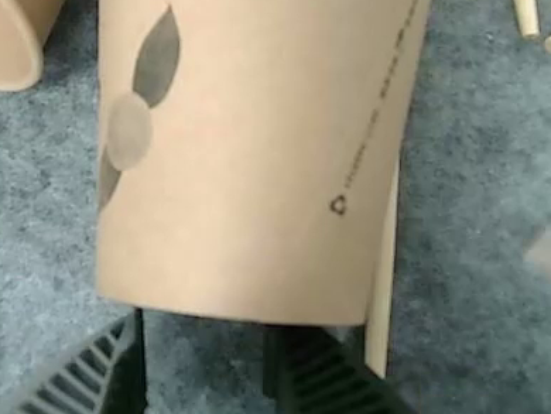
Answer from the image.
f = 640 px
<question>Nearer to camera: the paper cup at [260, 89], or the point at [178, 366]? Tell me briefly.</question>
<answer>The paper cup at [260, 89] sits closer.</answer>
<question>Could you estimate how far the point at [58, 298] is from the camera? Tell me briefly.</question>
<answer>Approximately 13.3 centimeters.</answer>
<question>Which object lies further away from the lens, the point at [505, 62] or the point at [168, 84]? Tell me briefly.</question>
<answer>The point at [505, 62] is the more distant one.</answer>
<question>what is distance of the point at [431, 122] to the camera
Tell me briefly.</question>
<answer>That's 13.8 centimeters.</answer>
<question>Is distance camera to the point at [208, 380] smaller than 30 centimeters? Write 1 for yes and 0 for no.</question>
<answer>1</answer>
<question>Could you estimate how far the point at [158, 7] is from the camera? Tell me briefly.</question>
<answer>9.0 centimeters, roughly.</answer>
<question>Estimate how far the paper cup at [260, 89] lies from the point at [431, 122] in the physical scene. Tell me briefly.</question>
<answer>They're about 6.1 centimeters apart.</answer>
